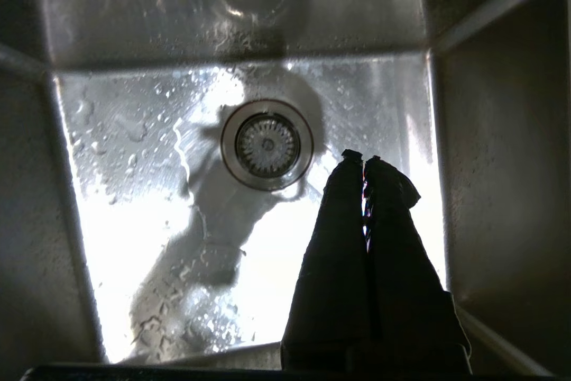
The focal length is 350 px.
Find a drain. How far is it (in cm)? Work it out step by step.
Location: (266, 139)
Edge pixels: (221, 145), (312, 145)
Size in the image = 312 - 221 = 91 px
Physical size ≈ 11.7 cm
Depth = focal length * physical size / size in the image = 350 * 11.7 / 91 = 45.0 cm
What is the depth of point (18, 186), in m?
0.366
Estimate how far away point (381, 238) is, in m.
0.095
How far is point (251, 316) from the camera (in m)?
0.475
